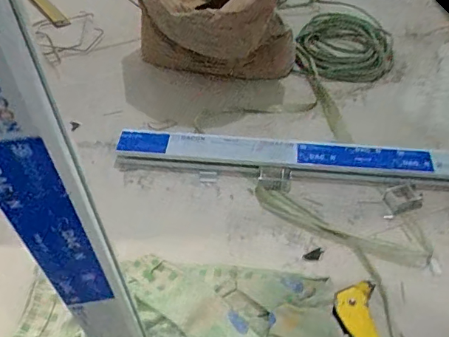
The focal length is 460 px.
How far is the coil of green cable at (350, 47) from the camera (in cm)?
105.7
